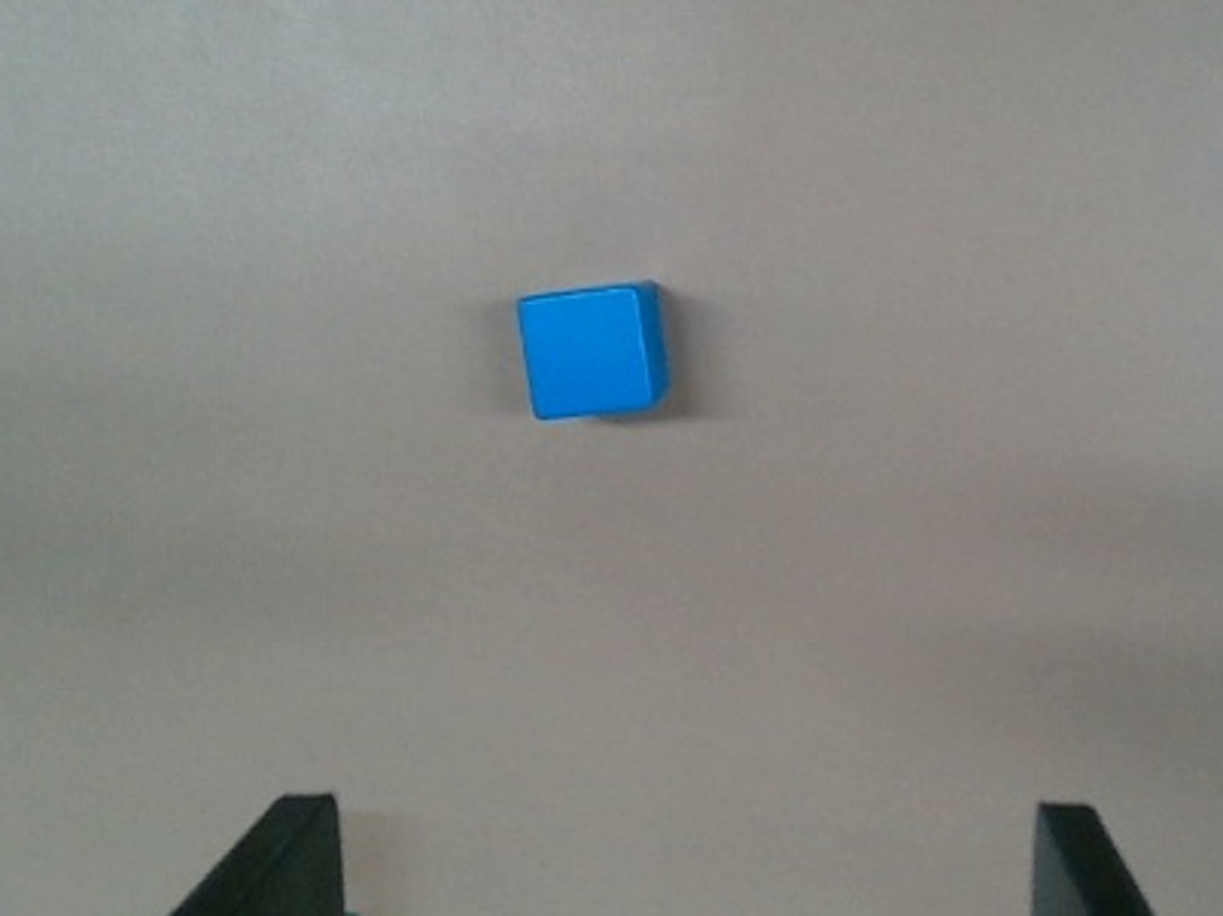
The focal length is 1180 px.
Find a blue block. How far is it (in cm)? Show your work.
Pixel: (597, 354)
Edges: (587, 292), (603, 415)
Apparent size = √((603 - 587)² + (415 - 292)²) = 124 px
Real size ≈ 4.9 cm
Distance = focal length × real size / apparent size = 1180 × 4.9 / 124 = 46.6 cm
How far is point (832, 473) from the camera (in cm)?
52.0
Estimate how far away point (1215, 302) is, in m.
0.500
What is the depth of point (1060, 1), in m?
0.484
